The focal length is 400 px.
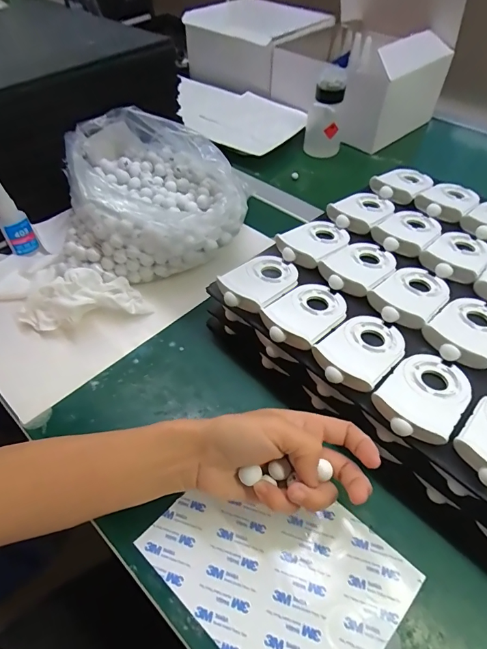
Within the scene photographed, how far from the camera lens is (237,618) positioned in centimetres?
26.2

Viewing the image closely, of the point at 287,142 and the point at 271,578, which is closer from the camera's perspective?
the point at 271,578

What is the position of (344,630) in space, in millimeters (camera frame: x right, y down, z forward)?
(70, 212, 260)

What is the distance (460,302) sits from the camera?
0.390 m

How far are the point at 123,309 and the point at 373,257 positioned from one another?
11.01 inches

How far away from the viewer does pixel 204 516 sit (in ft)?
1.009

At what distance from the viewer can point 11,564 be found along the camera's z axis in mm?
774

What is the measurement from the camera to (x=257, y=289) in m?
0.397

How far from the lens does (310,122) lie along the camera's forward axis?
0.716m

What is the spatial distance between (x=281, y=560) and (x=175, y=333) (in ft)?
0.826

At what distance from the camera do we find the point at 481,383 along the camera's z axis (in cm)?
32.8

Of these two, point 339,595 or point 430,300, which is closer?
point 339,595

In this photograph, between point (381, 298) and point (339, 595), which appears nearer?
point (339, 595)

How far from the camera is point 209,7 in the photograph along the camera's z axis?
3.057ft

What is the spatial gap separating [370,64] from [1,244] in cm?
74.1

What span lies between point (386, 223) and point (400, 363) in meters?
0.200

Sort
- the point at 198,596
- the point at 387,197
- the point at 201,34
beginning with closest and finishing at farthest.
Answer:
the point at 198,596 → the point at 387,197 → the point at 201,34

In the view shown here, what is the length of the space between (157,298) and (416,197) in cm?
34.1

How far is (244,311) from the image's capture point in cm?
38.7

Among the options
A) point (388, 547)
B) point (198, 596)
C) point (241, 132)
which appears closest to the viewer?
point (198, 596)

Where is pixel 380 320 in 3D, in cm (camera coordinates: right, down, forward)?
(12.7, -0.2, 37.4)

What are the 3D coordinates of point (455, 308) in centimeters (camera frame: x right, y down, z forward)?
(20.0, -1.3, 38.4)

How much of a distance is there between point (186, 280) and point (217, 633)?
1.201ft
